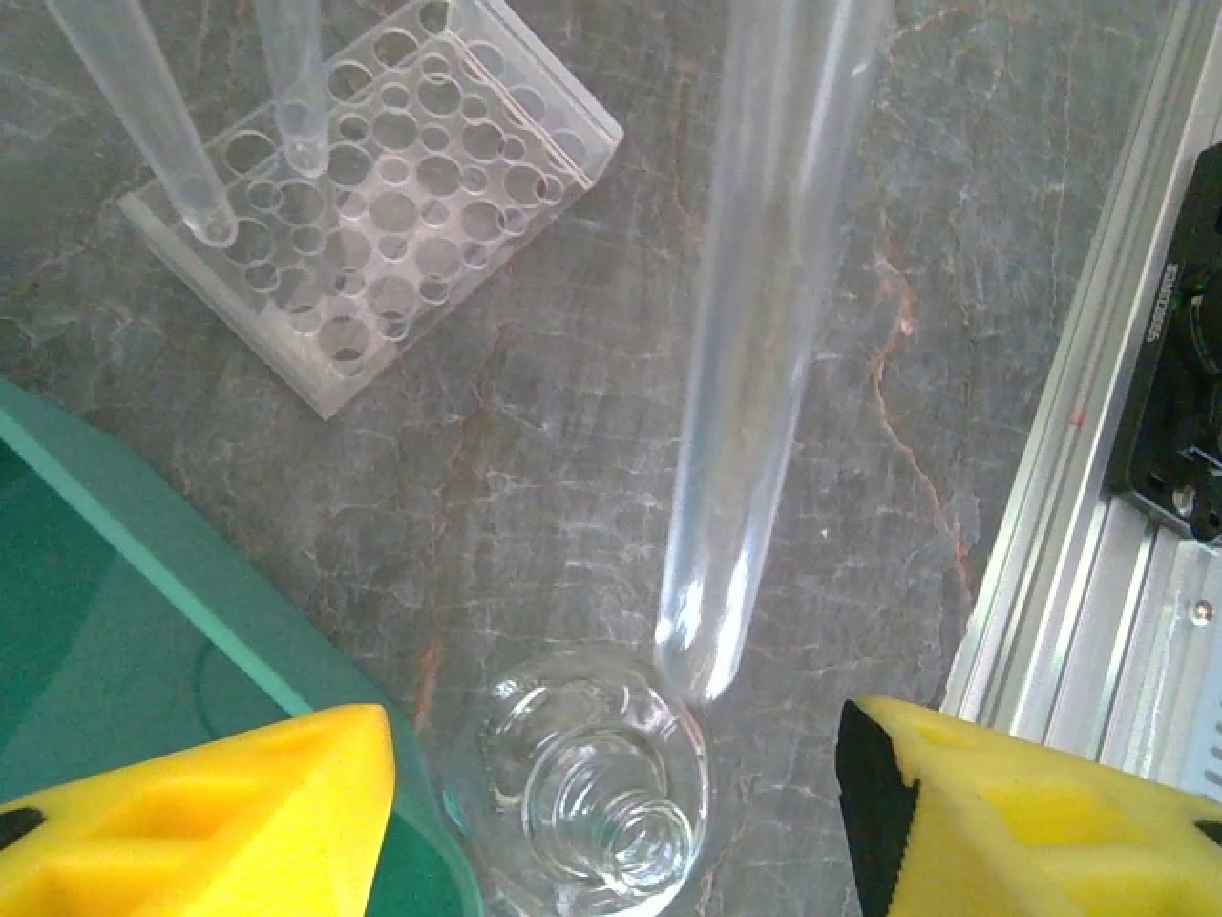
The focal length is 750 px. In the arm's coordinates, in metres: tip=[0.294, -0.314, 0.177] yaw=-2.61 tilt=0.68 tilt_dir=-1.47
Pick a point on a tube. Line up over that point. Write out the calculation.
Tube: at (799, 33)
Going straight down, the gripper lands at: (457, 643)
Offset right in the picture ≈ 0.136 m
Offset up in the picture ≈ 0.249 m
Picture right, in the arm's axes = (cos(yaw), sin(yaw)) = (cos(-2.61), sin(-2.61)) = (-0.862, -0.507)
Picture up, in the arm's axes = (-sin(yaw), cos(yaw)) = (0.507, -0.862)
Move = offset right × picture right + offset up × picture up = 0.136 × (-0.862, -0.507) + 0.249 × (0.507, -0.862) = (0.009, -0.284) m
Goal = tip + move = (0.294, -0.314) + (0.009, -0.284) = (0.303, -0.598) m
Distance to move = √(0.009² + (-0.284)²) = 0.284 m
Lined up before the move (within 0.02 m)? 0.284 ≥ 0.02, so no
